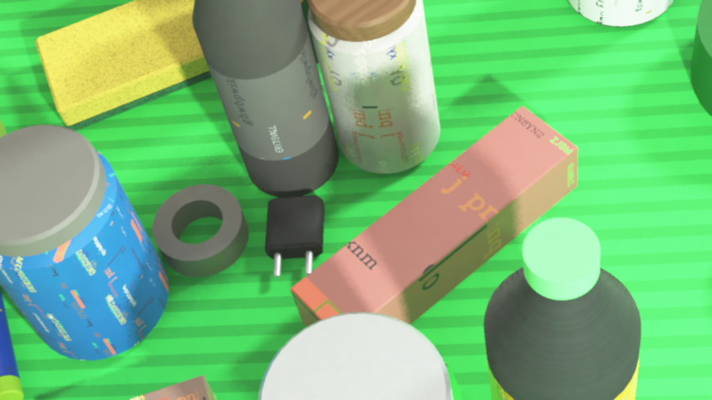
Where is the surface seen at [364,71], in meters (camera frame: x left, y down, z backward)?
(-0.005, -0.071, -0.660)

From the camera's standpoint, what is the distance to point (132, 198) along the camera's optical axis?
76.5cm

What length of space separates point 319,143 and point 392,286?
115mm

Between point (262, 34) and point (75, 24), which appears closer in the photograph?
point (262, 34)

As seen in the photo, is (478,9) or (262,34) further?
(478,9)

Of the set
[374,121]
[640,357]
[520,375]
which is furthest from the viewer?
[374,121]

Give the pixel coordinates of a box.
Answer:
(446, 225)

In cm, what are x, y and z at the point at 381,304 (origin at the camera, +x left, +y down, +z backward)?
(-1.4, 5.7, -64.7)

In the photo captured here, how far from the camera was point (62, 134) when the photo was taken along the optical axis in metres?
0.632

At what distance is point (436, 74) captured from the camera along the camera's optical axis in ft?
2.582

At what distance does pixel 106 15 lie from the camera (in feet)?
2.717

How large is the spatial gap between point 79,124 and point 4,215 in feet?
0.663

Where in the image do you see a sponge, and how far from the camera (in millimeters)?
(121,59), 802 millimeters

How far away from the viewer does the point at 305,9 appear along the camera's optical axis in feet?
2.491

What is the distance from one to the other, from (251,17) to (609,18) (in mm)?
269

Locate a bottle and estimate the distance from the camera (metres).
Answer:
(562, 322), 0.478 metres

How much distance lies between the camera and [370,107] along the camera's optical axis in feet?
2.252

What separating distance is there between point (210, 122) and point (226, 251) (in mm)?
116

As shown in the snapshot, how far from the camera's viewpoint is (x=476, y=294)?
0.689 meters

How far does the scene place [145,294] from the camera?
67.8 centimetres
